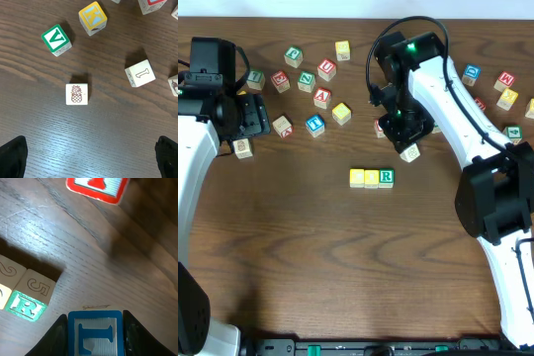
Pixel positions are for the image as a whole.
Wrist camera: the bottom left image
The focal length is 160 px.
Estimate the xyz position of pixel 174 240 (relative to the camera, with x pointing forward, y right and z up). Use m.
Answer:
(0.125, 0.068, 0.021)

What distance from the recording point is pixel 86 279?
0.503 ft

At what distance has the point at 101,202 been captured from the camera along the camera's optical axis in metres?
0.113

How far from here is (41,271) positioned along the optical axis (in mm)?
152

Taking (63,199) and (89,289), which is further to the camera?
(89,289)

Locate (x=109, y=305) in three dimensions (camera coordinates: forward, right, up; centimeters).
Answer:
(17.0, 2.1, -4.1)

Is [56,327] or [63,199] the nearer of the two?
[56,327]

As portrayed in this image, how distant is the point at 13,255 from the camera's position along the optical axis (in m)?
0.144

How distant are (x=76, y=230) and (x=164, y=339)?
0.564 ft

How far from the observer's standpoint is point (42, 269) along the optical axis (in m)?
0.150

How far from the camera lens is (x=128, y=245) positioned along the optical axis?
0.427 feet

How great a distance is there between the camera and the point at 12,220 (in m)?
0.126

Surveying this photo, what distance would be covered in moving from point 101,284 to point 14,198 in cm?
10.3

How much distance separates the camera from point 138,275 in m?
0.146

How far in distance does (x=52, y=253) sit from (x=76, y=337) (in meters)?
0.079

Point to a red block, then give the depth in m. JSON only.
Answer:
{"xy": [97, 187], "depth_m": 0.080}

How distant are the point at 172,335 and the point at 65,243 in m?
0.168

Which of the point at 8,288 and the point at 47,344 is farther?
the point at 8,288
